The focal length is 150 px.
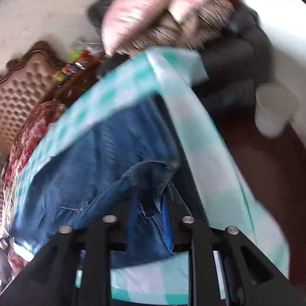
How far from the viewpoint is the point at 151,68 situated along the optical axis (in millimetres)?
290

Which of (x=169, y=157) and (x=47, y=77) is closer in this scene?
(x=169, y=157)

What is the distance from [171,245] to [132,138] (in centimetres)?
15.7

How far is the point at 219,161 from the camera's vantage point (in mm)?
143

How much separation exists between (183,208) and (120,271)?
138mm

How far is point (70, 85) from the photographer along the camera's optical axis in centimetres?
90.2

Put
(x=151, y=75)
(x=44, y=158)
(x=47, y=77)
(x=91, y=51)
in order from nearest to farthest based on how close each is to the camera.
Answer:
(x=151, y=75), (x=44, y=158), (x=91, y=51), (x=47, y=77)

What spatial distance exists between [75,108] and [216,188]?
47.9 cm

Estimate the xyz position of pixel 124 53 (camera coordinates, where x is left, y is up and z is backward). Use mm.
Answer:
(124, 435, -524)

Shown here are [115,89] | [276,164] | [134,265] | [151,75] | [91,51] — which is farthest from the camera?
[91,51]

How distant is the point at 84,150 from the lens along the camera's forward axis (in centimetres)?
25.1

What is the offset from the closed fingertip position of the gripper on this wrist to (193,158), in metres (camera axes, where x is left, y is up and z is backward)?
(-0.046, 0.034, -0.029)

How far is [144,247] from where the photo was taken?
136 millimetres

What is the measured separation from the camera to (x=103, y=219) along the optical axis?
2.95 inches

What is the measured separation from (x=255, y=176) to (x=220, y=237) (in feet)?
2.480

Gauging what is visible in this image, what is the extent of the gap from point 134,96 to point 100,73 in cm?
43.3

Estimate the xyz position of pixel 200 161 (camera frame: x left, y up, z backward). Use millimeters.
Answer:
(-52, -9, -152)

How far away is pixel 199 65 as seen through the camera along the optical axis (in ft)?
1.525

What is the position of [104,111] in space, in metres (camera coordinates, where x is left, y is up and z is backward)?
(0.110, 0.094, -0.307)

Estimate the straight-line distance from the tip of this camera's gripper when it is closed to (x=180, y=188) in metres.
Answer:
0.031

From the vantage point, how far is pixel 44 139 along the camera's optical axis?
1.765ft

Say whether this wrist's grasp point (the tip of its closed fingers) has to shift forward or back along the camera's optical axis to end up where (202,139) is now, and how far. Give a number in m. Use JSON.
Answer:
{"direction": "forward", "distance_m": 0.035}

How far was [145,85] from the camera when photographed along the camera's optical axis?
270 mm

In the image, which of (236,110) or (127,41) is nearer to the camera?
(127,41)

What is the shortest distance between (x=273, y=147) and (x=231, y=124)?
302 mm

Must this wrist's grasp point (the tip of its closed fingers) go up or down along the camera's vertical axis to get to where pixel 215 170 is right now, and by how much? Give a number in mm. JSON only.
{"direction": "up", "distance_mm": 22}
